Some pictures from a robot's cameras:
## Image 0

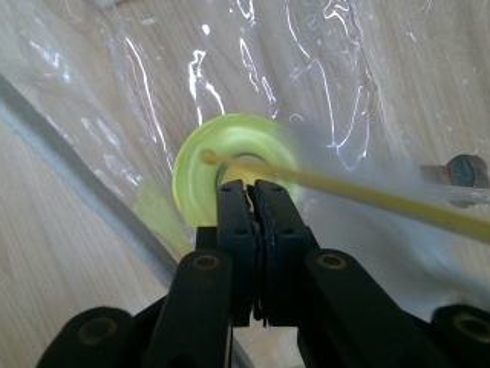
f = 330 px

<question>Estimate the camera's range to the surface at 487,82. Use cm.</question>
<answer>30.7 cm</answer>
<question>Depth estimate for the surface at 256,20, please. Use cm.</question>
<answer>26.6 cm</answer>
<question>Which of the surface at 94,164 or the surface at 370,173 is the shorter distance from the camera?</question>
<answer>The surface at 94,164</answer>
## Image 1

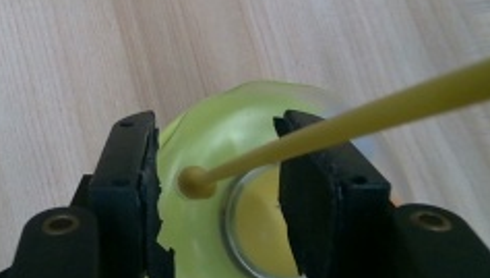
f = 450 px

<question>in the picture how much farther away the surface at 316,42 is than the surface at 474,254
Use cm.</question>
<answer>13.0 cm</answer>
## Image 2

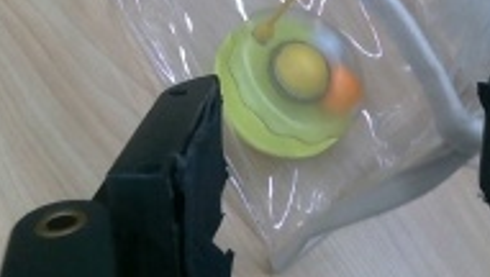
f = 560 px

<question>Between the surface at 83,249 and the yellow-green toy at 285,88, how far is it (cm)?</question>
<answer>24.3 cm</answer>
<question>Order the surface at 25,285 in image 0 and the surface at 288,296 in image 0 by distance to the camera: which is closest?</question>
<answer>The surface at 288,296 in image 0</answer>
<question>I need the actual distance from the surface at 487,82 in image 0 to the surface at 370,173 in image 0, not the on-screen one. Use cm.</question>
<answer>13.2 cm</answer>
